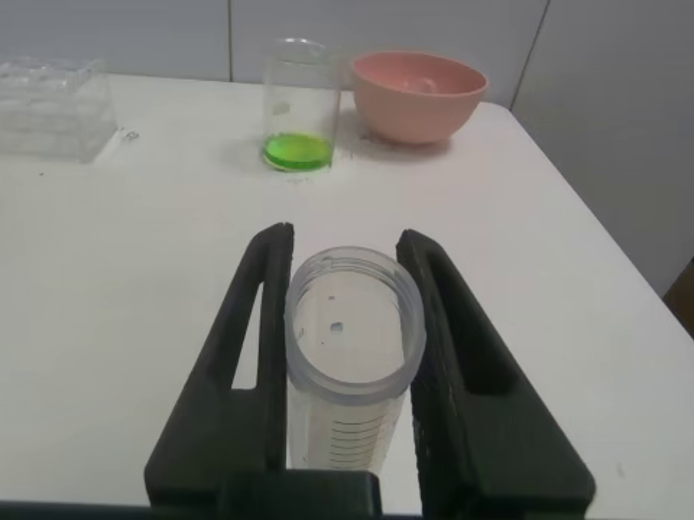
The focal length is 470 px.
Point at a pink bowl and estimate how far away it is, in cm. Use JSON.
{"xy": [392, 94], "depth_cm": 46.0}
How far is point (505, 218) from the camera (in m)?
0.424
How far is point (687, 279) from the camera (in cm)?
88.9
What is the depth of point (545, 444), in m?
0.071
